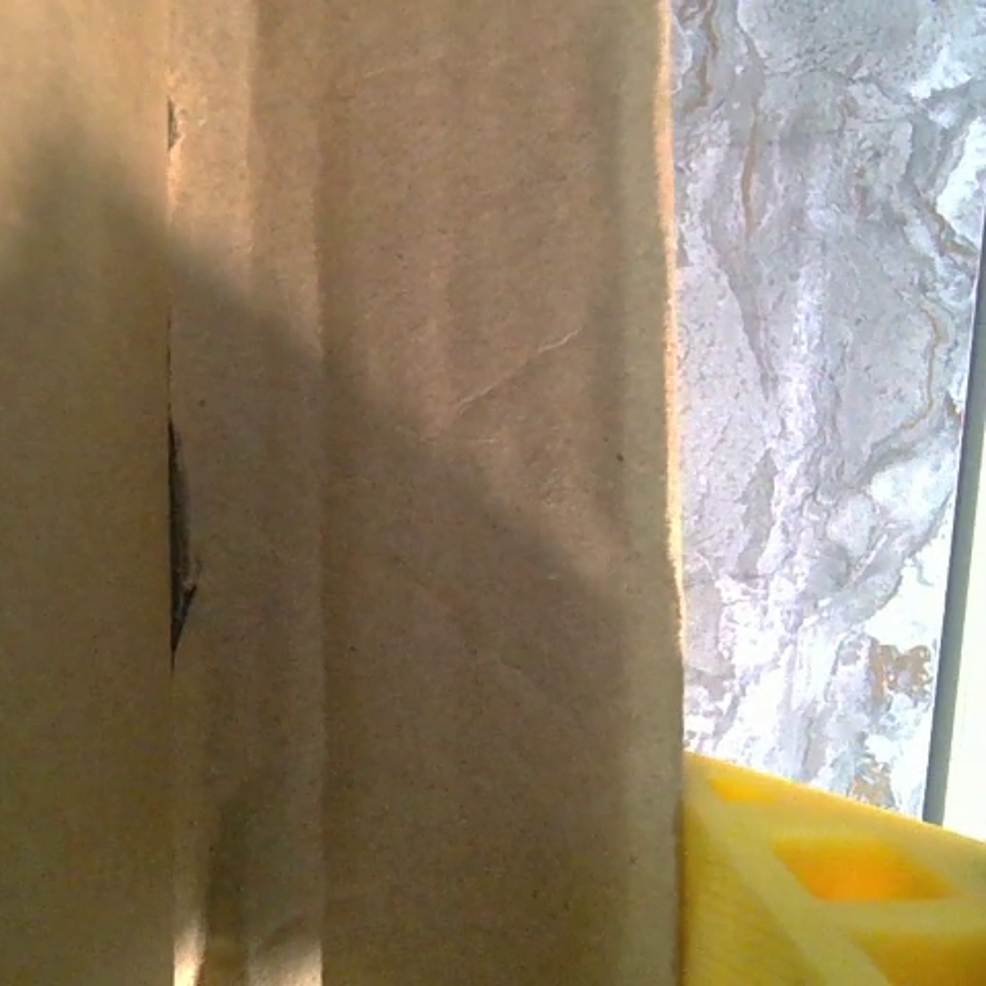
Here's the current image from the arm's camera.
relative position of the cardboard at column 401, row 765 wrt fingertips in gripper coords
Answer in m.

0.001 m to the left / 0.019 m up / 0.014 m back

